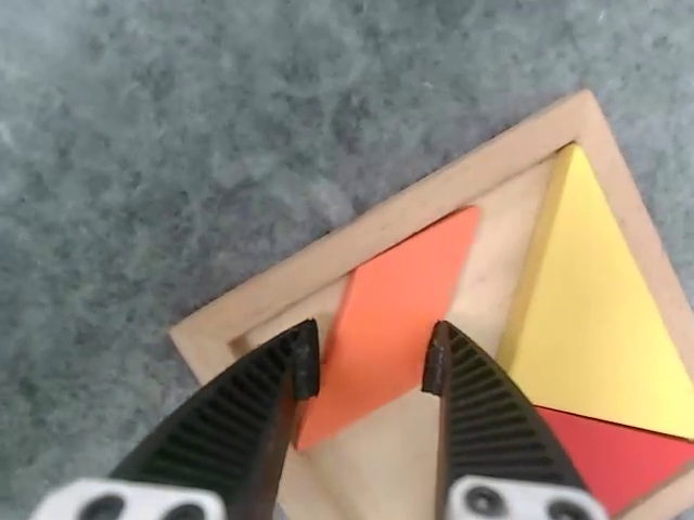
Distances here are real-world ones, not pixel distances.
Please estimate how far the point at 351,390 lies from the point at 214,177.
65 mm
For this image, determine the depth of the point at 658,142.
140 mm
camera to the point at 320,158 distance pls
125 mm
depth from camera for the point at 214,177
121 mm
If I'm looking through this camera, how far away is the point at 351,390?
128 mm
